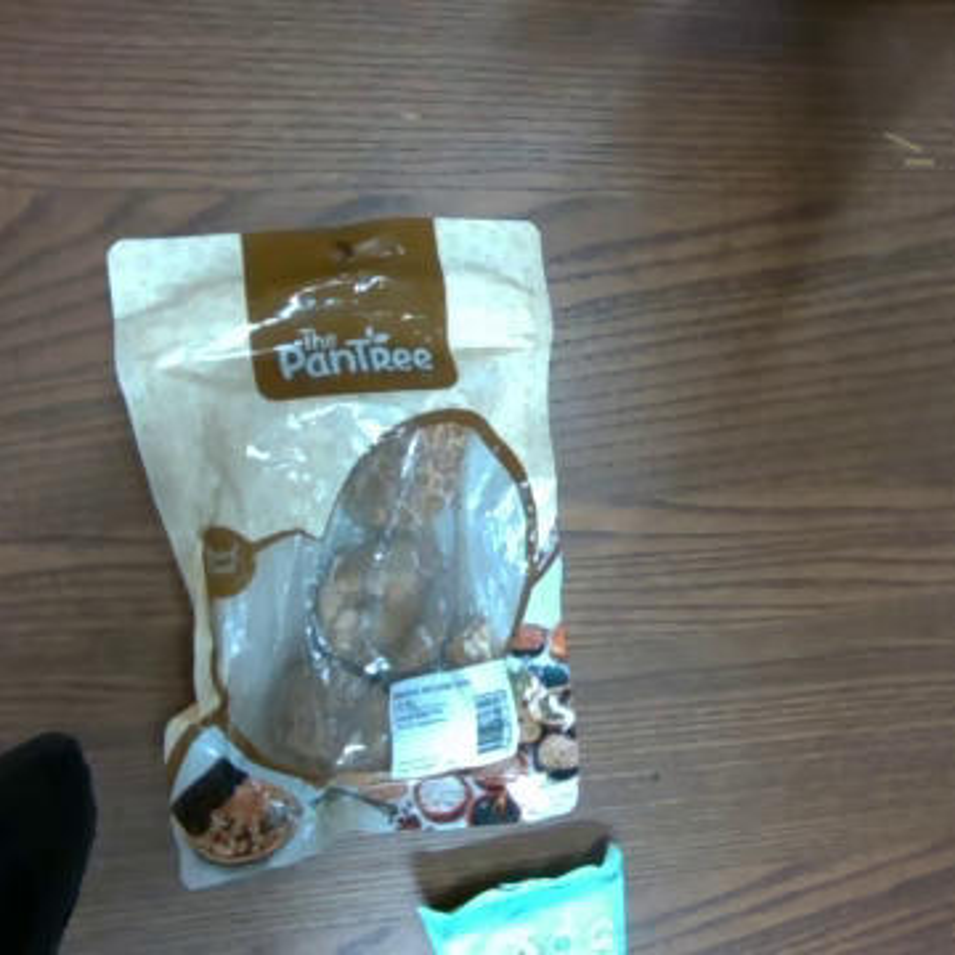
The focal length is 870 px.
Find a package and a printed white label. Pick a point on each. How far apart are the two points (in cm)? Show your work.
Package: pixel (335, 348), depth ≈ 29.6 cm
Printed white label: pixel (454, 706), depth ≈ 31.5 cm
Difference in the image plane ≈ 13.4 cm
Depth difference = 31.5 − 29.6 = 1.9 cm
Distance = √(difference in the image plane² + depth difference²) = √(13.4² + 1.9²) = 13.5 cm
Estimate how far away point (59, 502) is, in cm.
30.7
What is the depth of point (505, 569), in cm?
32.3
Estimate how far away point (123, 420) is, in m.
0.31
